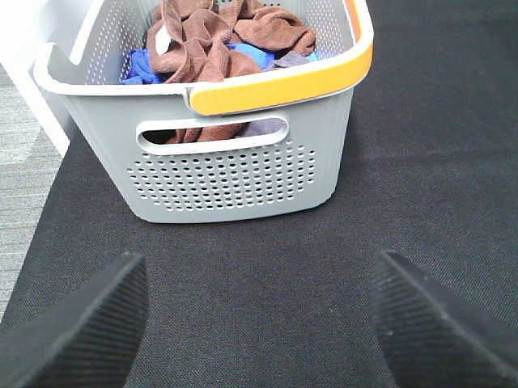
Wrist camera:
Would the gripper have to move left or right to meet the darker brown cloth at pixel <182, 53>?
left
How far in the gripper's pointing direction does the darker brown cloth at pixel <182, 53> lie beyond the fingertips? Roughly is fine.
roughly 35 cm
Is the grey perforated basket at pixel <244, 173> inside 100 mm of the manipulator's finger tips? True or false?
false
